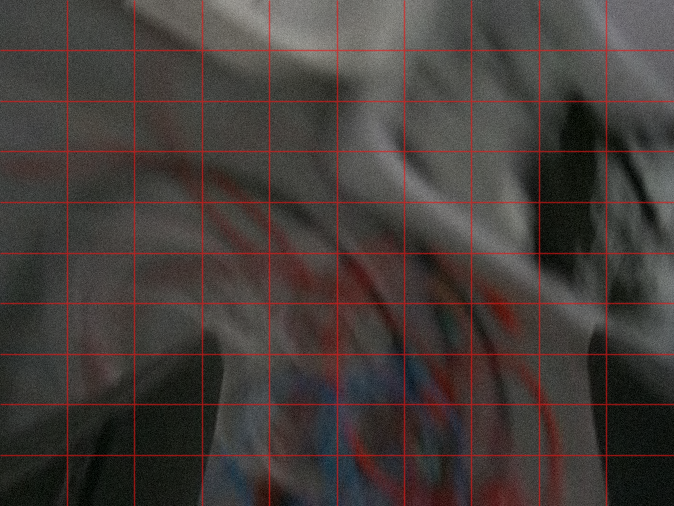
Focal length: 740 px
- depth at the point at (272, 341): 46.9cm.
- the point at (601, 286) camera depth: 55.7cm.
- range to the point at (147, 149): 45.1cm.
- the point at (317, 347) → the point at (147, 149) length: 16.3cm.
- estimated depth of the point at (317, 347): 48.9cm.
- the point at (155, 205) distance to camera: 44.6cm.
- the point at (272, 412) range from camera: 45.9cm.
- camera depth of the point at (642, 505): 11.0cm.
